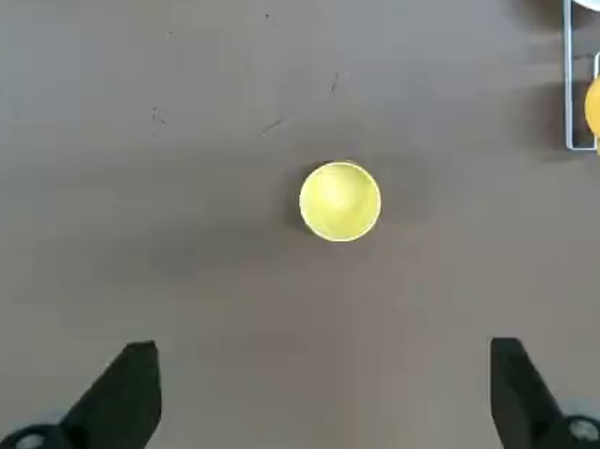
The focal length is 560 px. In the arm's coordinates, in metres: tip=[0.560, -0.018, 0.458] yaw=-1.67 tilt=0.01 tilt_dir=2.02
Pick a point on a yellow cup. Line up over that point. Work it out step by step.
Yellow cup: at (339, 201)
Spot straight below the gripper: (358, 144)
Error right in the image ≈ -0.020 m
Error up in the image ≈ -0.058 m
Image right, in the arm's axes = (cos(yaw), sin(yaw)) = (cos(-1.67), sin(-1.67)) = (-0.099, -0.995)
Image up, in the arm's axes = (-sin(yaw), cos(yaw)) = (0.995, -0.099)
Move = error right × image right + error up × image up = -0.020 × (-0.099, -0.995) + (-0.058) × (0.995, -0.099) = (-0.056, 0.026) m
Target = tip + move = (0.560, -0.018) + (-0.056, 0.026) = (0.504, 0.008) m
Distance to move = √((-0.056)² + 0.026²) = 0.062 m
Lined up already (within 0.02 m)? 0.062 ≥ 0.02, so no
